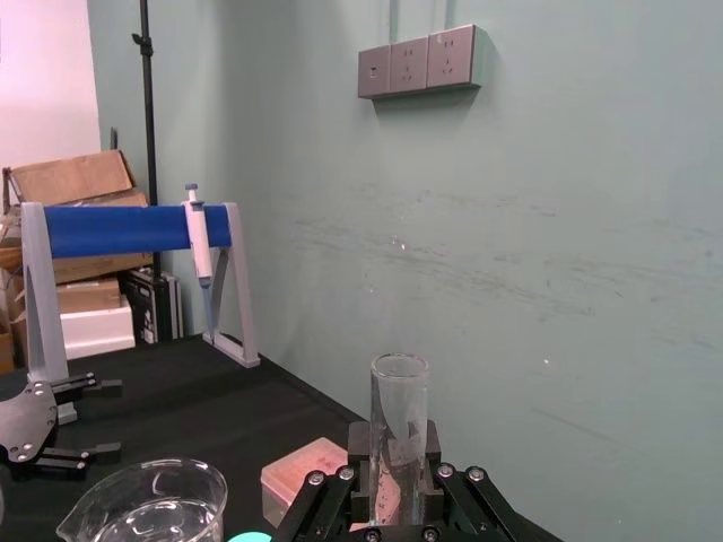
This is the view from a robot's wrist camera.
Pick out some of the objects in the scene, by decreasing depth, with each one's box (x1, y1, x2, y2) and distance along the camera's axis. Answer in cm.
- cardboard box: [0, 326, 16, 374], 186.8 cm
- cardboard box: [16, 278, 121, 314], 167.4 cm
- cardboard box: [0, 150, 153, 283], 166.9 cm
- black metal pole: [132, 0, 160, 279], 100.9 cm
- grey wall socket: [358, 45, 391, 98], 85.2 cm
- grey wall socket: [390, 37, 428, 93], 79.4 cm
- grey wall socket: [427, 25, 487, 88], 72.2 cm
- white pipette: [183, 184, 215, 344], 68.3 cm
- clear plastic box: [261, 438, 347, 527], 41.6 cm
- glass beaker: [56, 458, 227, 542], 32.6 cm

